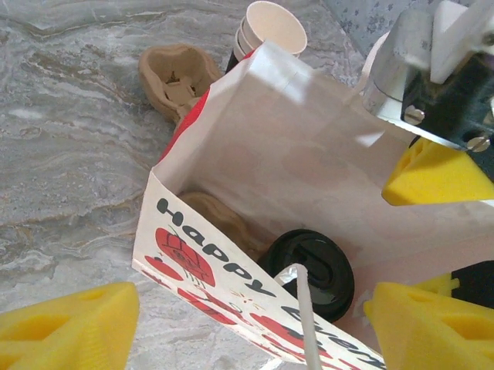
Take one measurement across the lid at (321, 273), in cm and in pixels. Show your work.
Physical size ≈ 8.5 cm
Edge pixels: (278, 239), (352, 299)
Size in pixels = √((352 − 278)² + (299 − 239)²) = 95 px
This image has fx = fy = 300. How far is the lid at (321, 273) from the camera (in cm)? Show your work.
Distance from the camera = focal length × physical size ÷ size in pixels = 300 × 8.5 ÷ 95 = 26.8 cm
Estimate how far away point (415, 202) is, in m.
0.196
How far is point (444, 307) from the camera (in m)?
0.072
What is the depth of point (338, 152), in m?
0.230
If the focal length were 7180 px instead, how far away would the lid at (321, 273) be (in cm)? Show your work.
Distance from the camera = focal length × physical size ÷ size in pixels = 7180 × 8.5 ÷ 95 = 642.4 cm
